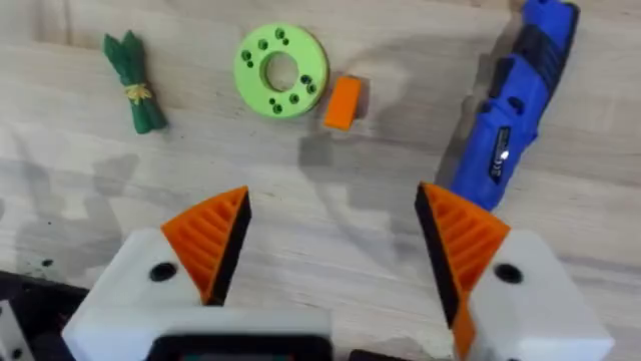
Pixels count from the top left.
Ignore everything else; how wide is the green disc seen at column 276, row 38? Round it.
Approximately 9 centimeters.
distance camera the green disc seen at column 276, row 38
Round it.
It's roughly 34 centimeters from the lens.
